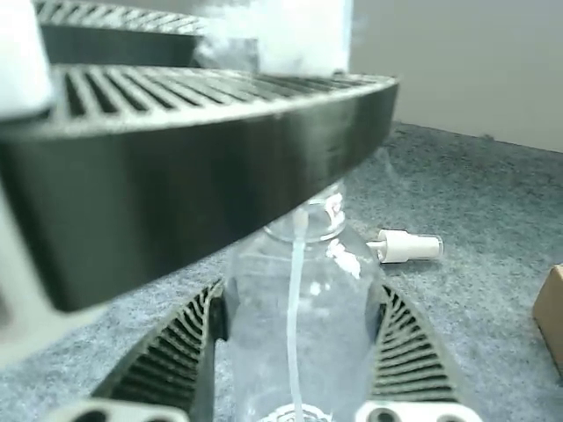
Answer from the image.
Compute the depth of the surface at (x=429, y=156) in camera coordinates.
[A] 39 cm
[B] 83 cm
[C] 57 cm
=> A
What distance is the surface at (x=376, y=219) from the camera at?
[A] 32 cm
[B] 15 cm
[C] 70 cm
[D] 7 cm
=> A
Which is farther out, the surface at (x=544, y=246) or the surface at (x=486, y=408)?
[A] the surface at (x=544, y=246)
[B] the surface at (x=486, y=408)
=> A
